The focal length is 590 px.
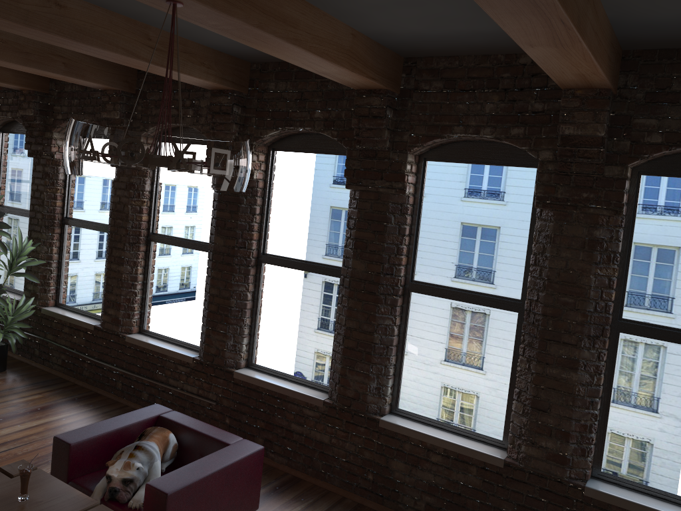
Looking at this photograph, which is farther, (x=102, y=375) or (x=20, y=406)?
(x=102, y=375)

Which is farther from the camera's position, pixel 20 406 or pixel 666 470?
pixel 20 406

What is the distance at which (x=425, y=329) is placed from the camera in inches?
176

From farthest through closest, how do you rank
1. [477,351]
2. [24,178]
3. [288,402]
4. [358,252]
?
[24,178] > [288,402] > [358,252] > [477,351]

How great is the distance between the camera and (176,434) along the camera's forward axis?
4195 millimetres

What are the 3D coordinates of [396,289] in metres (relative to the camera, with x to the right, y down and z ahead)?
(0.43, 0.47, 4.47)

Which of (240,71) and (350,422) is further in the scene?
(240,71)

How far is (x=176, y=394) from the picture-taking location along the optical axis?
561 cm

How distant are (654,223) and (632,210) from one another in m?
0.15

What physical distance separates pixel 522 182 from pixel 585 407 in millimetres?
1529

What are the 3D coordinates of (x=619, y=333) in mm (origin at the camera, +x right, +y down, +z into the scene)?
(1777, 671, 3754)

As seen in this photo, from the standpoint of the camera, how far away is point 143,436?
156 inches

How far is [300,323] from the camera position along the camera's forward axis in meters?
5.07

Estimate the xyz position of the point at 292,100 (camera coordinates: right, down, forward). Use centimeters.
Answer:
(-40, -106, 487)

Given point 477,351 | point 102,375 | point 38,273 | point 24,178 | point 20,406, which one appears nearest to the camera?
point 477,351

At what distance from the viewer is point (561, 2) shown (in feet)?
7.13

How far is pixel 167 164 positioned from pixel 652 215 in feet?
9.77

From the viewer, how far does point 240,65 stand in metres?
4.98

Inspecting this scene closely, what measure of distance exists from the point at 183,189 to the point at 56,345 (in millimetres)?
2436

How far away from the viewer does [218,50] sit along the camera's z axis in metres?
4.74

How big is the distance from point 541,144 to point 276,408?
3.00 metres

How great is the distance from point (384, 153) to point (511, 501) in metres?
2.55

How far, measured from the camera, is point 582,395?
3.74 meters
